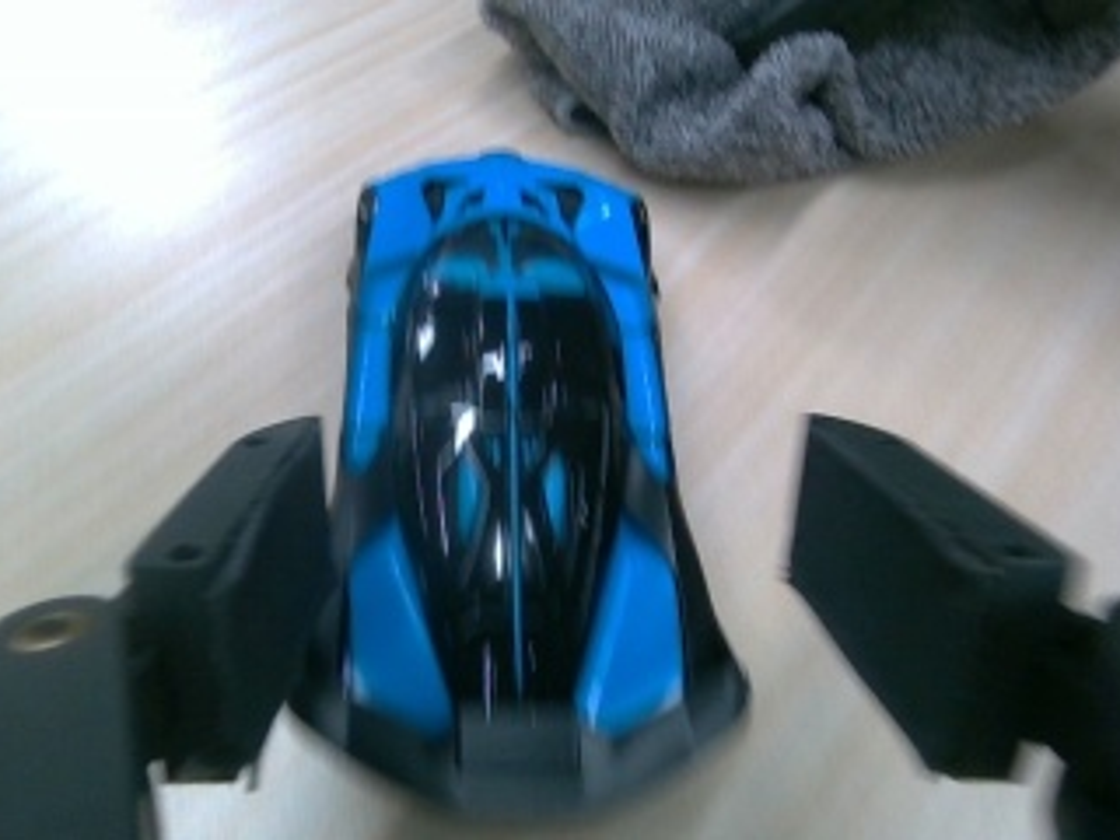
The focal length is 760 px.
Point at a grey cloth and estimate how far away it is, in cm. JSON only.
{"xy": [740, 92], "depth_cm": 20.0}
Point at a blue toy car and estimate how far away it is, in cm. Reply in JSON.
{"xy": [526, 677], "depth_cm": 11.3}
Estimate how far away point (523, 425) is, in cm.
13.3
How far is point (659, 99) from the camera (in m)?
0.203
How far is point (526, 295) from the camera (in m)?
0.147
